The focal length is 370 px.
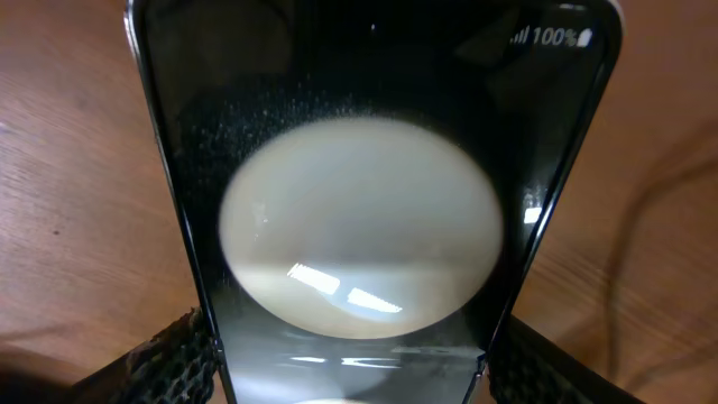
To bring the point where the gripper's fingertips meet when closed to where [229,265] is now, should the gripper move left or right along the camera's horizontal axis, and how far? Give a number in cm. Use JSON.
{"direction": "left", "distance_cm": 2.7}

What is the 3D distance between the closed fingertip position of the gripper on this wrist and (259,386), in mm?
32

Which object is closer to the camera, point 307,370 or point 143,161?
point 307,370

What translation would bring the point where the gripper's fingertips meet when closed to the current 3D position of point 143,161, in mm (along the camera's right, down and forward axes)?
(-165, -65, 182)

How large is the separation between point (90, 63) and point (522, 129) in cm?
30.0

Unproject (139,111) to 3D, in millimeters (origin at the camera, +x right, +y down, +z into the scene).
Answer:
(-162, -67, 266)

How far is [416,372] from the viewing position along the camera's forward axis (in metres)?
0.096

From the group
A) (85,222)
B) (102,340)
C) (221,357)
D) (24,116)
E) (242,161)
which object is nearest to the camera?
(242,161)

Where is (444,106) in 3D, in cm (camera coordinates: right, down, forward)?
(1.4, -1.6, 6.2)

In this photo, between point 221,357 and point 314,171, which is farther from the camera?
point 221,357

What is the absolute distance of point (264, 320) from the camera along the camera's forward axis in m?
0.087

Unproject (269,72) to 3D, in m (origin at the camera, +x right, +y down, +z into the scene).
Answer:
(-0.015, -0.021, 0.060)

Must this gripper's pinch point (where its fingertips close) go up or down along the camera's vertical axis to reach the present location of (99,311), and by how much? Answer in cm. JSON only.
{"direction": "down", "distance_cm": 6.2}

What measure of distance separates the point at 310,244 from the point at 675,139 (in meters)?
0.373

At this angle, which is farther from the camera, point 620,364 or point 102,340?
point 620,364

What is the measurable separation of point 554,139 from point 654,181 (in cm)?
34.4

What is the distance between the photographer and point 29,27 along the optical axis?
243 millimetres

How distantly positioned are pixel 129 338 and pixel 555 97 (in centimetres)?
38.6

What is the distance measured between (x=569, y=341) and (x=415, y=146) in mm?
401

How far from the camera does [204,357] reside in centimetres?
8.6

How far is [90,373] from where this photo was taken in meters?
0.335

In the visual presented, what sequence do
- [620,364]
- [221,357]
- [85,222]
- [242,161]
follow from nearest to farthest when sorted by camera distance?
1. [242,161]
2. [221,357]
3. [85,222]
4. [620,364]

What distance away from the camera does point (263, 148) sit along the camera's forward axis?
66 millimetres

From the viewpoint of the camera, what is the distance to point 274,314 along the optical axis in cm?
8.5

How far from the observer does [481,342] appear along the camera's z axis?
8.9 cm

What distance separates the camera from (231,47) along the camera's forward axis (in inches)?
2.28
